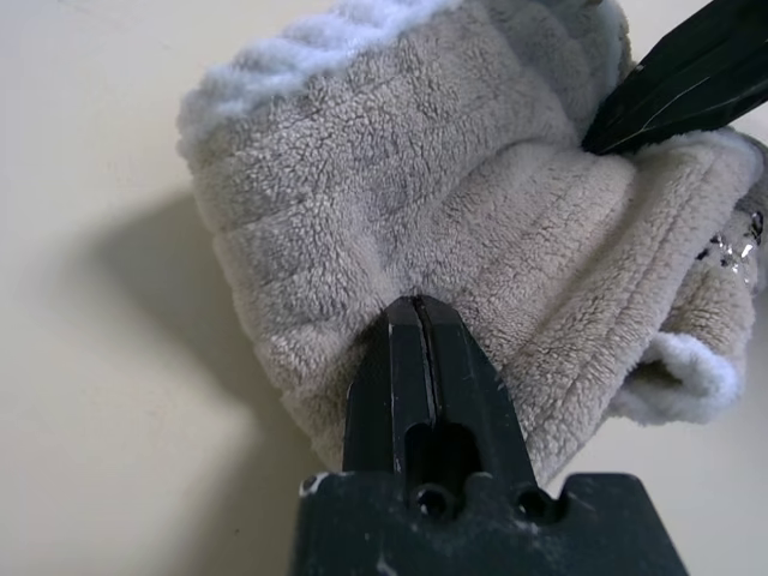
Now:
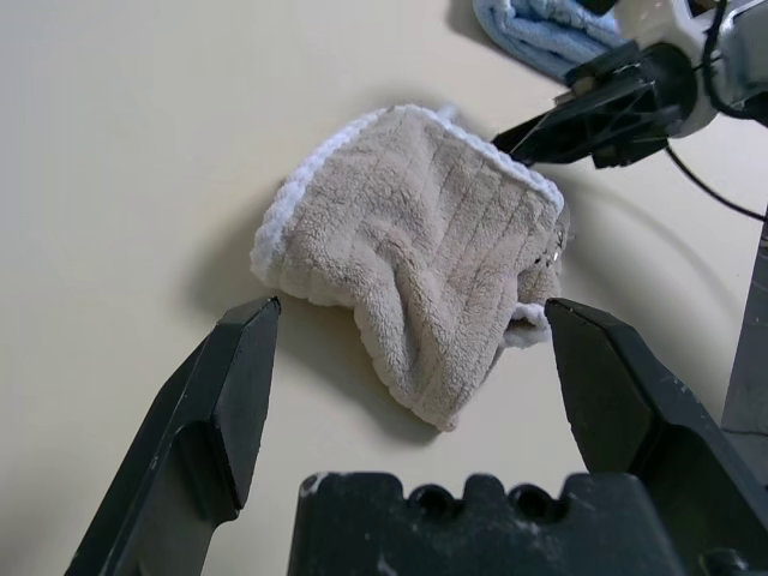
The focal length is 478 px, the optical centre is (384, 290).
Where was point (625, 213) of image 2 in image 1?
out of view
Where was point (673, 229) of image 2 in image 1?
out of view
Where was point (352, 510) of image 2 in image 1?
on the gripper
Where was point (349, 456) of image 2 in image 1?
hidden
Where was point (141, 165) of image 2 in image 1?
[106, 36]
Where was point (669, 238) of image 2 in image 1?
out of view
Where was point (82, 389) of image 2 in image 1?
out of view
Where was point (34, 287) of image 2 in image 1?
out of view
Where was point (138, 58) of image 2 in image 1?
out of view
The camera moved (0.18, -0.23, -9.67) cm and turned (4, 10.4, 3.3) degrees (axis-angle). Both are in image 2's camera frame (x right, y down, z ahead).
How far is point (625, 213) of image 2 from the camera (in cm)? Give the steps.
Match in image 1: out of view, so can't triangulate
Depth ≈ 35.3 cm
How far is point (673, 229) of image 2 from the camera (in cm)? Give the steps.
Match in image 1: out of view, so can't triangulate
Depth ≈ 36.5 cm
